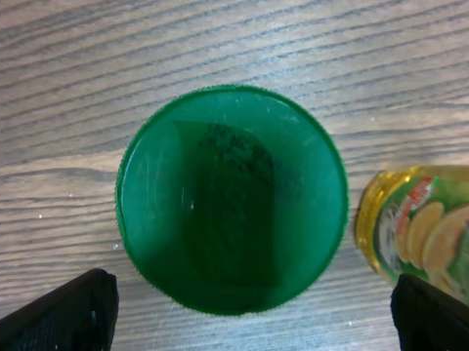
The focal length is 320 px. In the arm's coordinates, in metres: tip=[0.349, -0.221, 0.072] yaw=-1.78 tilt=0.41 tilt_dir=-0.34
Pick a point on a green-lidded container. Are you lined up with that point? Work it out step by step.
Green-lidded container: pixel (233, 194)
Going straight down, the gripper lands at: (249, 288)
Error right in the picture ≈ -0.004 m
Error up in the picture ≈ 0.029 m
Picture right, in the arm's axes = (cos(yaw), sin(yaw)) = (cos(-1.78), sin(-1.78)) = (-0.208, -0.978)
Picture up, in the arm's axes = (-sin(yaw), cos(yaw)) = (0.978, -0.208)
Move = error right * picture right + error up * picture up = -0.004 * (-0.208, -0.978) + 0.029 * (0.978, -0.208) = (0.029, -0.002) m
New position = tip + move = (0.349, -0.221) + (0.029, -0.002) = (0.378, -0.223) m
Distance to move = sqrt(0.029^2 + (-0.002)^2) = 0.029 m
Lined up (within 0.02 m)? 0.029 >= 0.02, so no
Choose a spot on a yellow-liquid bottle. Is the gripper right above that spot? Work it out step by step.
Yellow-liquid bottle: pixel (460, 224)
Going straight down, the gripper lands at: (249, 288)
Error right in the picture ≈ 0.068 m
Error up in the picture ≈ 0.018 m
Picture right, in the arm's axes = (cos(yaw), sin(yaw)) = (cos(-1.78), sin(-1.78)) = (-0.208, -0.978)
Picture up, in the arm's axes = (-sin(yaw), cos(yaw)) = (0.978, -0.208)
Move = error right * picture right + error up * picture up = 0.068 * (-0.208, -0.978) + 0.018 * (0.978, -0.208) = (0.003, -0.070) m
New position = tip + move = (0.349, -0.221) + (0.003, -0.070) = (0.352, -0.291) m
Distance to move = sqrt(0.003^2 + (-0.070)^2) = 0.070 m
Lined up (within 0.02 m)? 0.070 >= 0.02, so no
